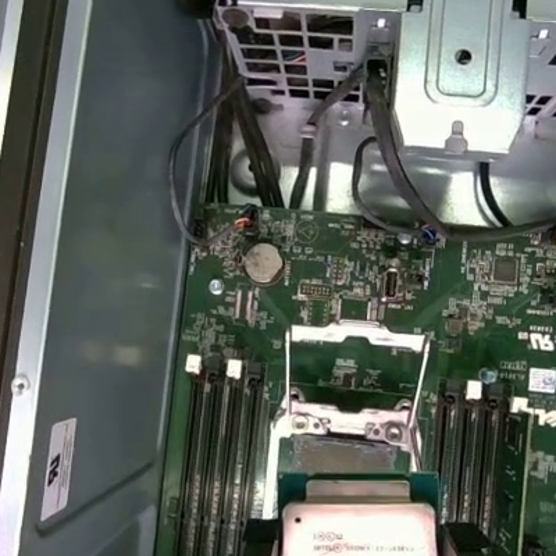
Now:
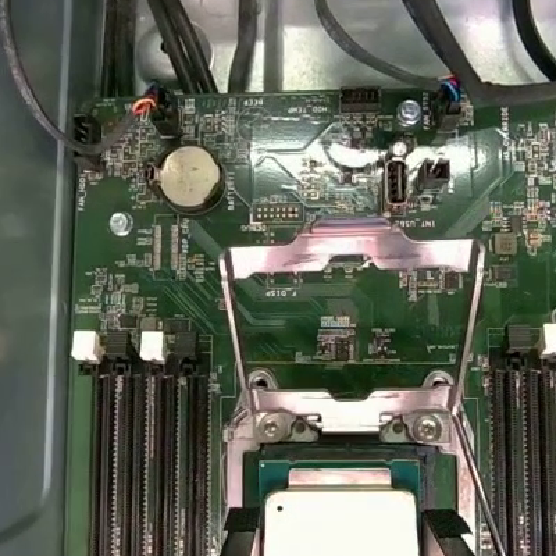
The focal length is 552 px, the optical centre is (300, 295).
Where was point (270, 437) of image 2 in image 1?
[297, 430]
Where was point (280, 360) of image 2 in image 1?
[308, 383]
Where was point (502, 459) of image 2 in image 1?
[437, 457]
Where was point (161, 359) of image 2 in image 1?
[238, 376]
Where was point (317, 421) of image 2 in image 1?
[327, 423]
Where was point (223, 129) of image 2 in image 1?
[285, 232]
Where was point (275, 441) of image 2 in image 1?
[301, 432]
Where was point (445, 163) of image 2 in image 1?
[422, 274]
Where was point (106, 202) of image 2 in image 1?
[207, 271]
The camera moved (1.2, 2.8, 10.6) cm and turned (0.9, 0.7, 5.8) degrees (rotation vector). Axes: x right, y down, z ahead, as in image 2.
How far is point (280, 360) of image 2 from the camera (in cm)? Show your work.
Same point in image 1: (308, 383)
Lens distortion: small
Corrected for the turn = (308, 383) rotated by (-0.9, -0.7, -5.8) degrees = (311, 391)
Parallax in x = 311 - 280 = 31 px
Pixels from centre = 311 - 300 = 11 px
Depth = (focal length × move right - pixels from centre × move ahead) / parallax = (552 × 1.2 - 11 × 10.6) / 31 = (662.4 - 116.6) / 31 = 545.8 / 31 = 17.6 cm
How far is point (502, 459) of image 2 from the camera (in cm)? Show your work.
Same point in image 1: (437, 457)
Lens distortion: small
Corrected for the turn = (437, 457) rotated by (-0.9, -0.7, -5.8) degrees = (447, 452)
Parallax in x = 447 - 502 = -55 px
Pixels from centre = 447 - 300 = 147 px
Depth = (focal length × move right - pixels from centre × move ahead) / parallax = (552 × 1.2 - 147 × 10.6) / (-55) = (662.4 - 1558.2) / (-55) = -895.8 / (-55) = 16.3 cm
